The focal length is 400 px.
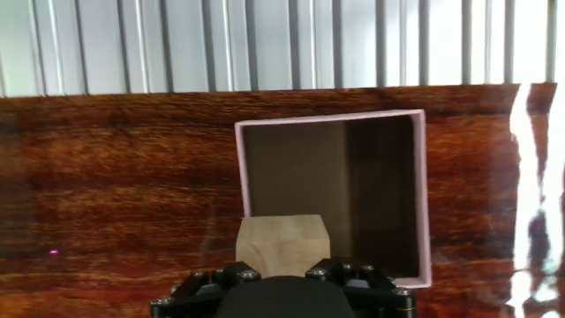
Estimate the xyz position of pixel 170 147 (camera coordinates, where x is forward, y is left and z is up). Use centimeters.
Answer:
(38.6, 11.1, 1.7)

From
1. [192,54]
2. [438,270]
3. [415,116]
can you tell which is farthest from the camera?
[438,270]

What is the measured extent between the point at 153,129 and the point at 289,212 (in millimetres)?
154

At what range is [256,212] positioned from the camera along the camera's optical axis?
0.39 metres

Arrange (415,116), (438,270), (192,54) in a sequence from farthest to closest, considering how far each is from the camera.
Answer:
(438,270) → (192,54) → (415,116)

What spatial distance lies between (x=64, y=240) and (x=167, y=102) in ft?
0.57

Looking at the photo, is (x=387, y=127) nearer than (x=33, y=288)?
Yes

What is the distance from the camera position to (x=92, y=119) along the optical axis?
382 millimetres

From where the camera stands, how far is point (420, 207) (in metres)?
0.33

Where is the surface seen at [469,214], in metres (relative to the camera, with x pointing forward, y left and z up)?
(0.397, -0.182, -0.049)

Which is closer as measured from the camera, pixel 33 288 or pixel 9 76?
pixel 9 76

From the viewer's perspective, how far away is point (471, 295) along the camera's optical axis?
1.341 ft

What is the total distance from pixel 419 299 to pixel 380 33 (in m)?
0.27

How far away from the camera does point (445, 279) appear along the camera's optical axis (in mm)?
406

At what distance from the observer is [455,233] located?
400 mm

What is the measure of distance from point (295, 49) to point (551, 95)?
0.25m

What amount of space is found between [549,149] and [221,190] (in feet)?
1.06

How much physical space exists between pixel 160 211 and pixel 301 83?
0.19m

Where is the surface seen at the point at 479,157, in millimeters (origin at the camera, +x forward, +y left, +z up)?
(389, -188, 7)

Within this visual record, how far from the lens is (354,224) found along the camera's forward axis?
395 millimetres

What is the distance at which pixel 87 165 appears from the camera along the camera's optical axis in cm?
38.8

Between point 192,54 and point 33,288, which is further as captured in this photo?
point 33,288

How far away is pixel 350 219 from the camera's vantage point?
0.39 metres
